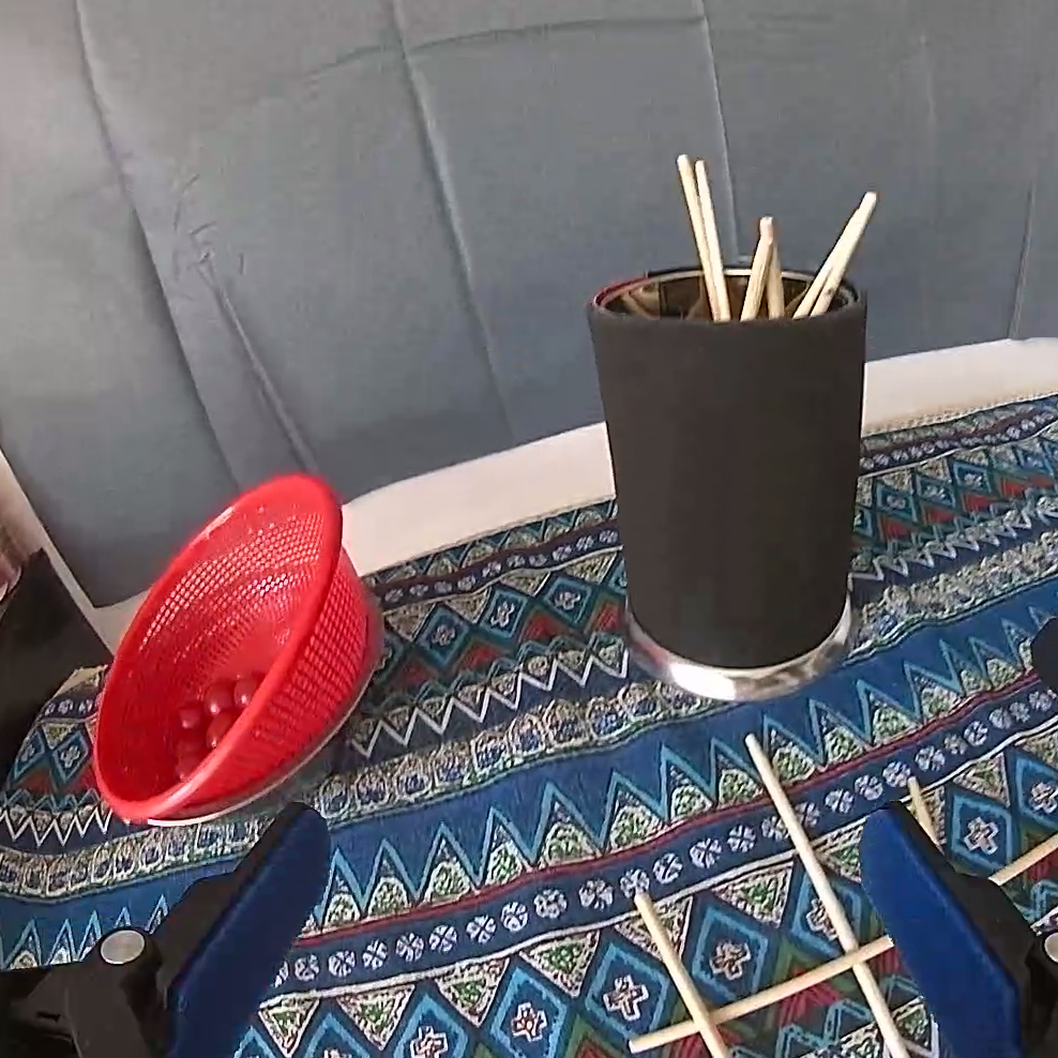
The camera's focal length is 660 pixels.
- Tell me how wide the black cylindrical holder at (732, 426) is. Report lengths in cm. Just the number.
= 10
